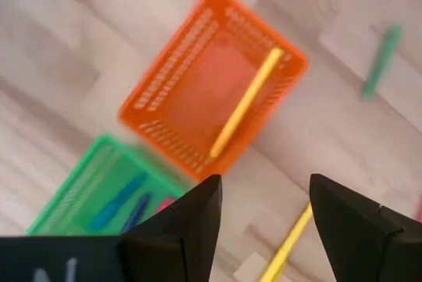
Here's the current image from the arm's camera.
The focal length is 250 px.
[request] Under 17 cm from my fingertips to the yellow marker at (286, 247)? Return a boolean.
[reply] false
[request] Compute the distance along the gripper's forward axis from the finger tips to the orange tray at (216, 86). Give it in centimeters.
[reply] 19.8
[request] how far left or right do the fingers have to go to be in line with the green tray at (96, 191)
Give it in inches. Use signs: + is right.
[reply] -7.4
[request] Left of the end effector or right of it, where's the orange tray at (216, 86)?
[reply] left
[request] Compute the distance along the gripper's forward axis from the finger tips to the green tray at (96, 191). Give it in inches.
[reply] 6.4
